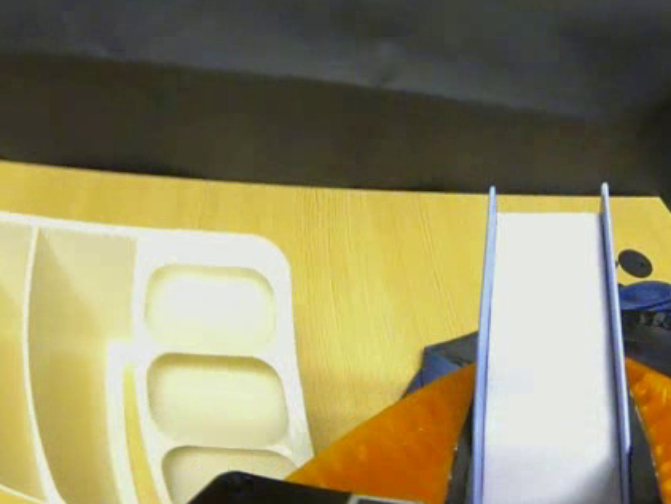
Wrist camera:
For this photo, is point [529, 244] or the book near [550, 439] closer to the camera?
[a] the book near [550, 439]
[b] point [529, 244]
[a]
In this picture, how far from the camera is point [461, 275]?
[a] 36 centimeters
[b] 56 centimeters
[b]
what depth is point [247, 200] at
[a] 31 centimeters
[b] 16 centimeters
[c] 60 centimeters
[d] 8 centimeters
[c]
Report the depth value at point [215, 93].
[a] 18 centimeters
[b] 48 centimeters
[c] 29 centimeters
[b]
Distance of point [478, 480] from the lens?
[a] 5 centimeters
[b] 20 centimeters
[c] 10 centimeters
[c]
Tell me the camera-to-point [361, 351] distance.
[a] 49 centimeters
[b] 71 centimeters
[a]
